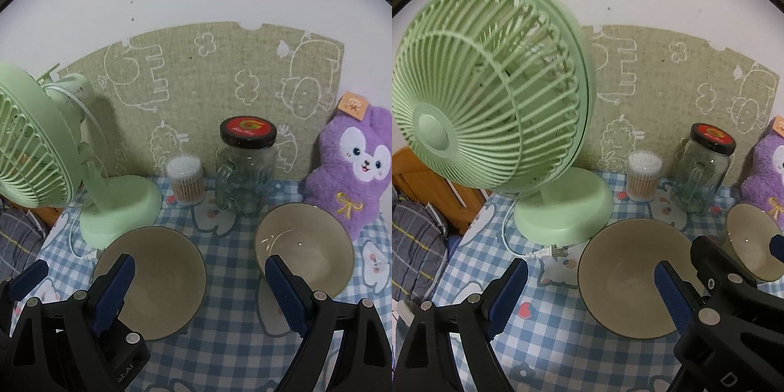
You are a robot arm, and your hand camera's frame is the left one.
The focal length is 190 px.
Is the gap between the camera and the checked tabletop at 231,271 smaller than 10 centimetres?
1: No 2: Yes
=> 1
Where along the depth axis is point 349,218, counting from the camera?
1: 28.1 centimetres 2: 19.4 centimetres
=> 2
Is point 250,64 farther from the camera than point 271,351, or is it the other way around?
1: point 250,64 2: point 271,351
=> 1
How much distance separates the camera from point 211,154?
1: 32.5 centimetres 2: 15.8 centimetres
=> 1
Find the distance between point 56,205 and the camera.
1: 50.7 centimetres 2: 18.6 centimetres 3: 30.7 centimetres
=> 2
